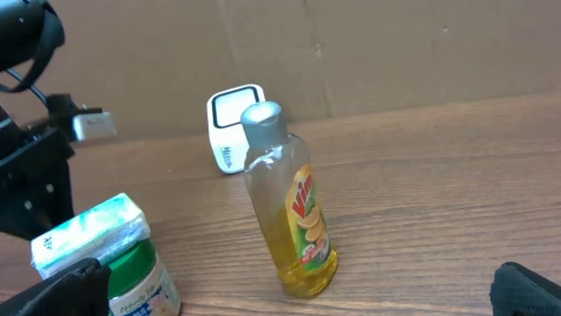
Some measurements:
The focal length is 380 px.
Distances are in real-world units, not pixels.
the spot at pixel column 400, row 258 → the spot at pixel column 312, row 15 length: 0.394 m
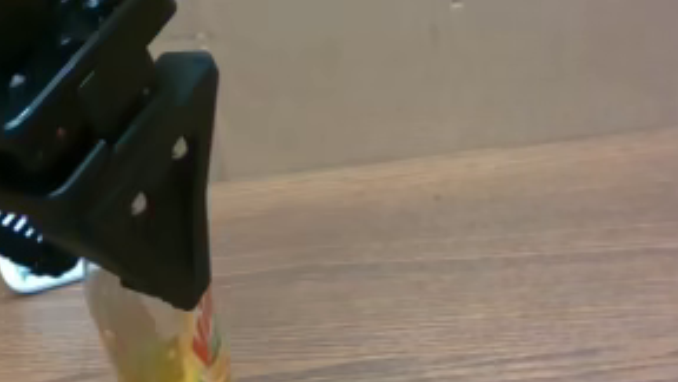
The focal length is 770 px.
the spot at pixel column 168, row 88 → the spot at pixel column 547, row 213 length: 0.374 m
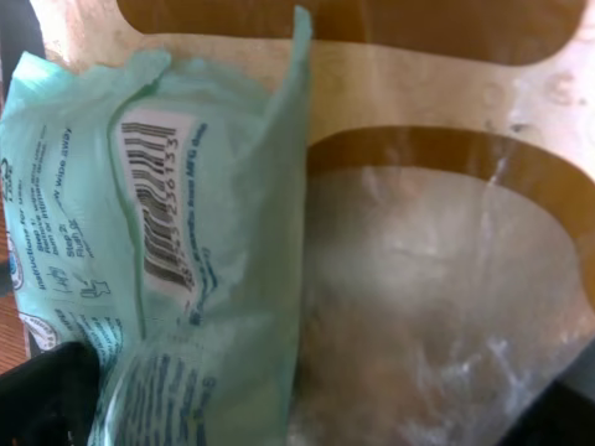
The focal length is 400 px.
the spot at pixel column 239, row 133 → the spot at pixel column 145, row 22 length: 0.031 m
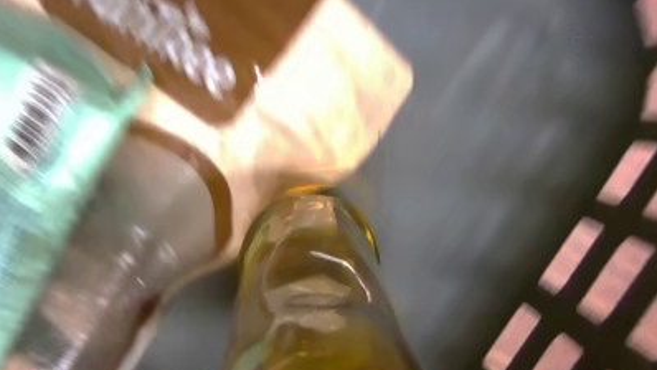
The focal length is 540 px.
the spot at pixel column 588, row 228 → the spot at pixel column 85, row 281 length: 0.165 m
